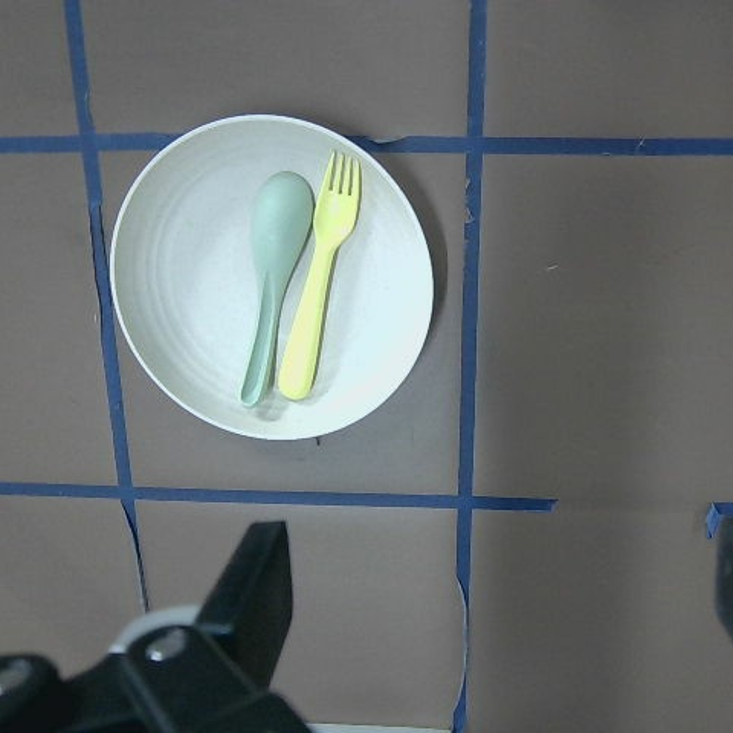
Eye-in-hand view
Is the plate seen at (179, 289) within a radius of 30 centimeters around the gripper fingertips?
Answer: Nope
Would the jaws have to travel up or down in the wrist-cam image to be aimed directly at the fork?
Answer: up
Tell me which way, left or right, the TCP should go for the fork.
Answer: left
Tell me the distance between the camera and the fork. Answer in centimeters. Leave out the unit.
Answer: 45.1
